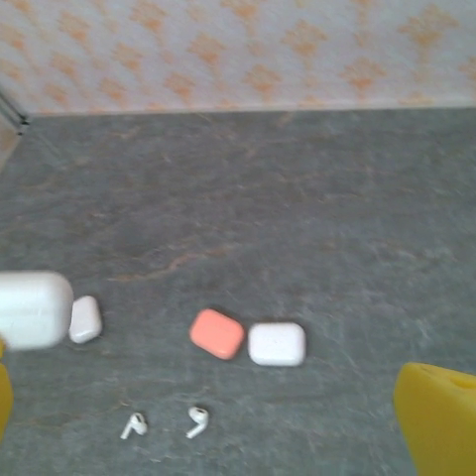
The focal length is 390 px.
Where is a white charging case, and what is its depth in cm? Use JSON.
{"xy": [25, 306], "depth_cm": 19.5}
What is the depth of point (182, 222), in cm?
55.3
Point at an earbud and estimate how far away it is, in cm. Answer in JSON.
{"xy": [197, 414], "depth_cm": 41.1}
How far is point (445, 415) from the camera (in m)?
0.075
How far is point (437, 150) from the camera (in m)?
0.477
